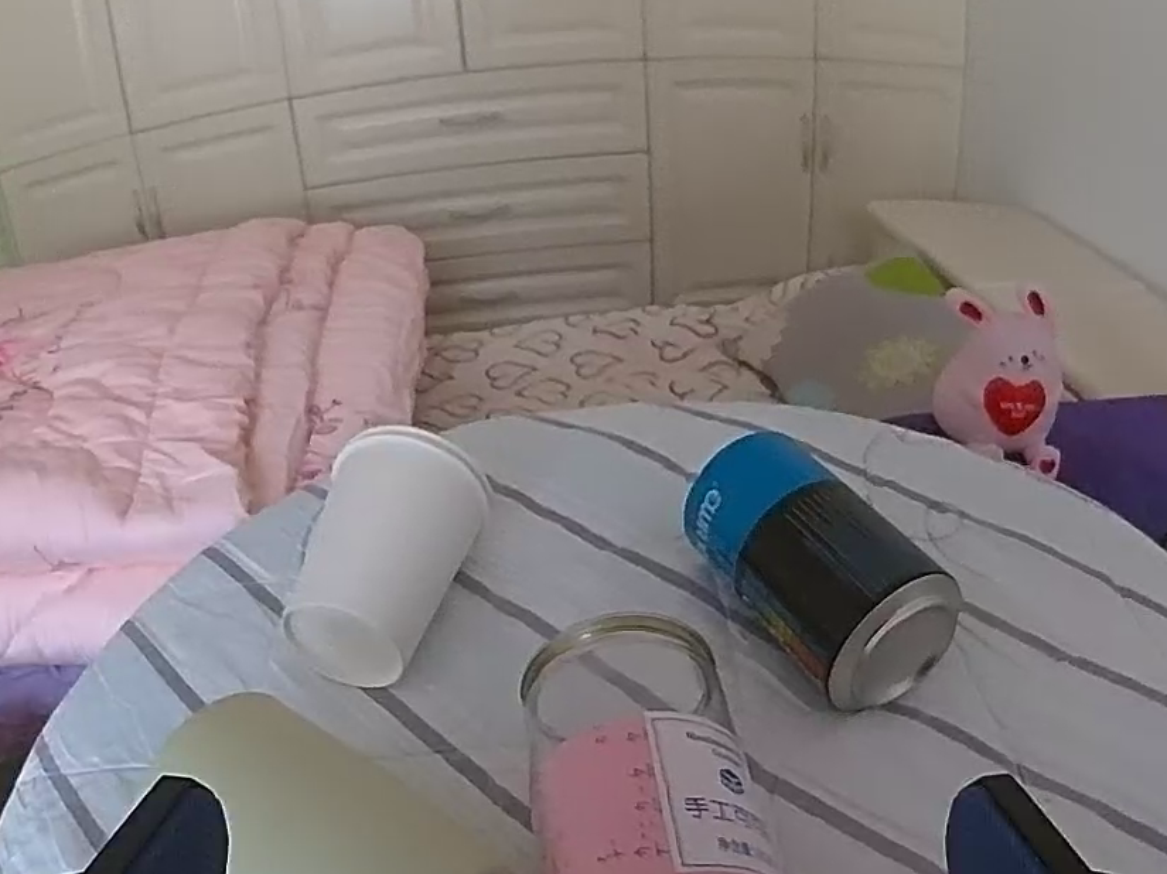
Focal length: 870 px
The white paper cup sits 347mm from the camera.
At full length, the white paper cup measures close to 108mm.
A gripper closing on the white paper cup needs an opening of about 60mm.
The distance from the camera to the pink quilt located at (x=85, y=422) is 897mm.
